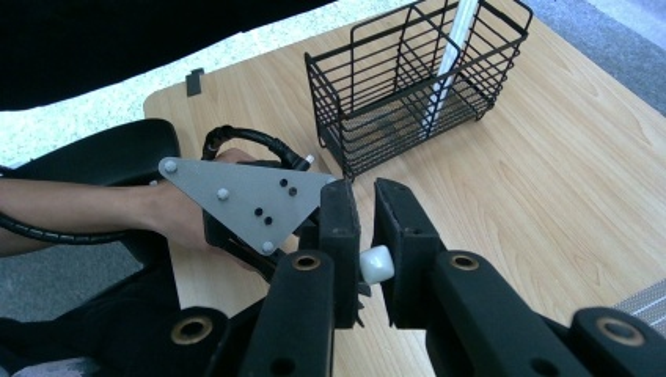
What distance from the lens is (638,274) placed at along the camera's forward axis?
0.33m

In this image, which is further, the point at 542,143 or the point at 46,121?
the point at 46,121

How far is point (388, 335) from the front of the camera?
0.32 m

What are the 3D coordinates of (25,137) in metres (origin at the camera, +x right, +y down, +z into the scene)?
(-1.255, -0.206, 1.389)

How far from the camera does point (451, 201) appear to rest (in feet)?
1.24

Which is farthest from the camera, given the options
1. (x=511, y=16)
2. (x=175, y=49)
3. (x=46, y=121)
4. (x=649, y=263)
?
(x=46, y=121)

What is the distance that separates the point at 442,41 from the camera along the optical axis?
515mm

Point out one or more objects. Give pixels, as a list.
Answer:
- wire basket (409, 87)

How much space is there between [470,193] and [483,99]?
139 millimetres

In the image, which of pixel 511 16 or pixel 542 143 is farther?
pixel 511 16

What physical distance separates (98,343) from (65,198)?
0.554 feet

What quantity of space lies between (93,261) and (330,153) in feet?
3.46

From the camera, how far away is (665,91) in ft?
3.94

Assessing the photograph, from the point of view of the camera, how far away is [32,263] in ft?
3.63

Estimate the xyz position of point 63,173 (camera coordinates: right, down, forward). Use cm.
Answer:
(-32.4, -1.7, 40.8)

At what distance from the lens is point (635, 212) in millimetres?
355

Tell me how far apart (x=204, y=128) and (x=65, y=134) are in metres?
1.31

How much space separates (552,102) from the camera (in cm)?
43.6
